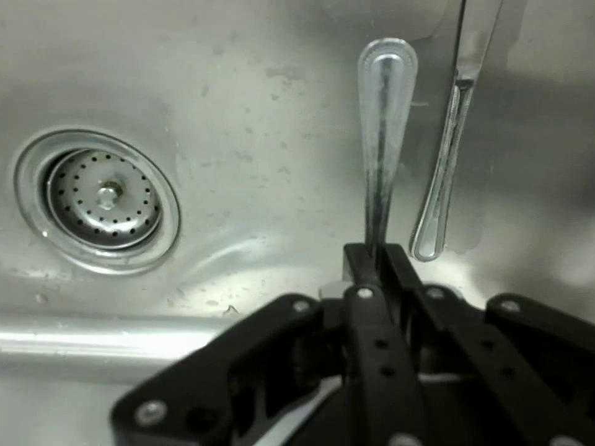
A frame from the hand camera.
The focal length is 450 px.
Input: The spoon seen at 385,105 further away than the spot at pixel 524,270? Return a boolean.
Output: false
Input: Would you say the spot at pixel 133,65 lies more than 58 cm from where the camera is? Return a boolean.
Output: false
